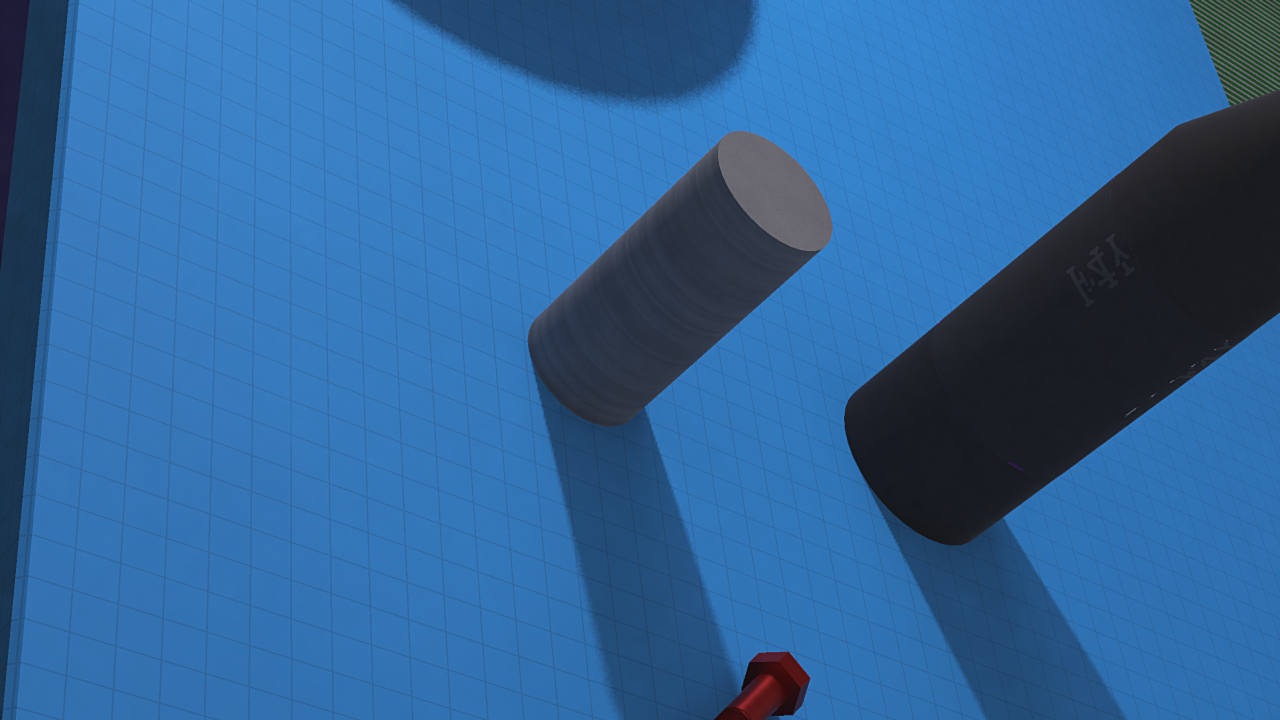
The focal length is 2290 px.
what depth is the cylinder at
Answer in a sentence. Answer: It's about 59.9 cm away.
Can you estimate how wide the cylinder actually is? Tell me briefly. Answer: Maybe 3.8 cm.
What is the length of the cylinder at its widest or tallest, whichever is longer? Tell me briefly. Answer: Roughly 9.3 cm.
